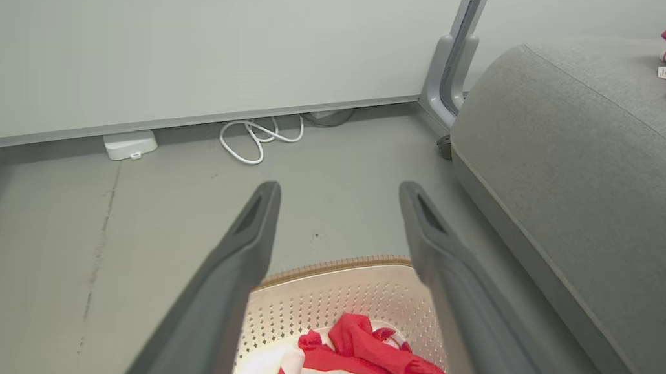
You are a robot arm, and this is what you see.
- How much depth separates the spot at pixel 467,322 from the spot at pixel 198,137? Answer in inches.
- 26.5 inches
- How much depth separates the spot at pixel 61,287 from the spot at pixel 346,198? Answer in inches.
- 6.6 inches
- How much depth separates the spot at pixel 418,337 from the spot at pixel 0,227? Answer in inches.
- 4.8 inches
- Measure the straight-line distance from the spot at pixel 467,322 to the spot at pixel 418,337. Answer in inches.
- 15.9 inches
